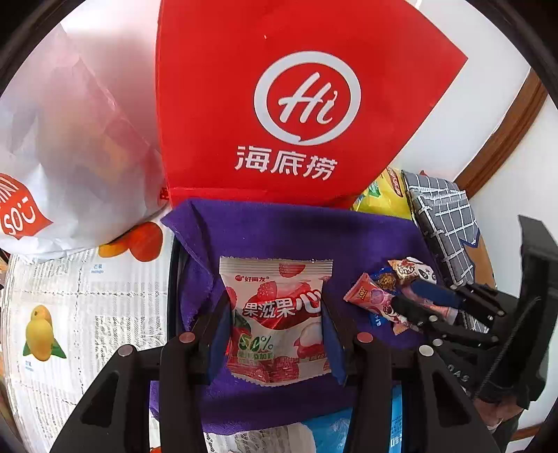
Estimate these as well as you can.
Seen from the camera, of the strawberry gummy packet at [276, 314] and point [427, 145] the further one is point [427, 145].
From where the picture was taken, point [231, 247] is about 222 mm away.
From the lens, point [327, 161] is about 189 mm away.
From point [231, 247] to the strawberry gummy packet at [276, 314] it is 130 mm.
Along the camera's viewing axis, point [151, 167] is 197 mm out.
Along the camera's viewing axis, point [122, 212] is 172 mm out.
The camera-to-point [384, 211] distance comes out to 285 mm.
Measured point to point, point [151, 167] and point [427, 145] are 478 mm apart.
